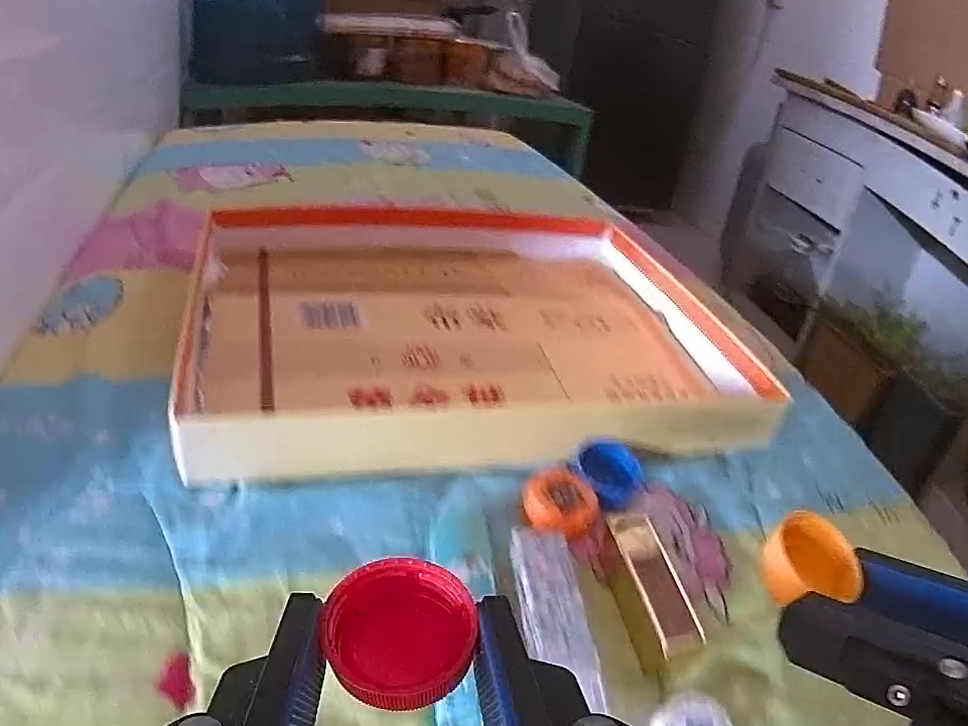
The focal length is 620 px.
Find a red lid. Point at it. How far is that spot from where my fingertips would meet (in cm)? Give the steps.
Where the fingertips would meet: at (402, 612), depth ≈ 13.1 cm
Red lid: at (400, 633), depth ≈ 12.0 cm
Ahead = object depth - fingertip depth = 12.0 - 13.1 = -1.1 cm
Right of the fingertips ≈ 0.0 cm
Down from the fingertips ≈ 0.2 cm
Total distance = √(ahead² + right² + down²) = √((-1.1)² + 0.0² + 0.2²) = 1.1 cm
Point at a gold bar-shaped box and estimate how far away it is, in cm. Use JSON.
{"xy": [657, 588], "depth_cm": 20.3}
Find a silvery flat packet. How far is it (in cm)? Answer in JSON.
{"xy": [551, 608], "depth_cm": 19.3}
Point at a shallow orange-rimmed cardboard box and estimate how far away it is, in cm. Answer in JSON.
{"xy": [475, 326], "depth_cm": 34.3}
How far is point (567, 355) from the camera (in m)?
0.336
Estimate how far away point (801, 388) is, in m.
0.359
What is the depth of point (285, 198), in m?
0.506
